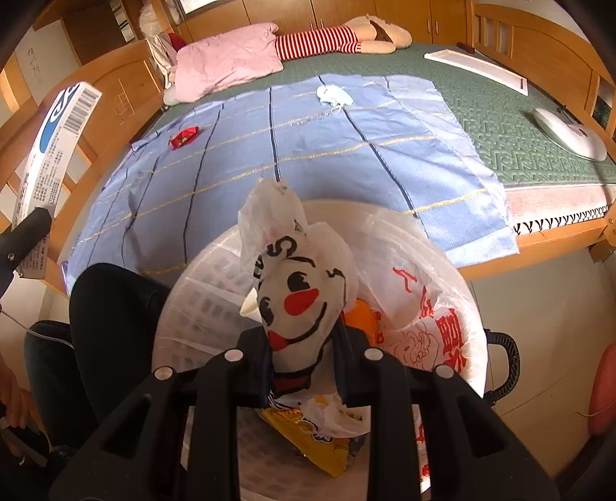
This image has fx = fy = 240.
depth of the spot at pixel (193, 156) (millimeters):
485
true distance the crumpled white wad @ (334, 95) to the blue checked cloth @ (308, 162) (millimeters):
227
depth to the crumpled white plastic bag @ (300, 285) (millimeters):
91
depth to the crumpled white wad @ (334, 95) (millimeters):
450
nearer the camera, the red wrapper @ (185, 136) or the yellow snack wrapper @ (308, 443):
yellow snack wrapper
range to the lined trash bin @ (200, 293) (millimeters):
237
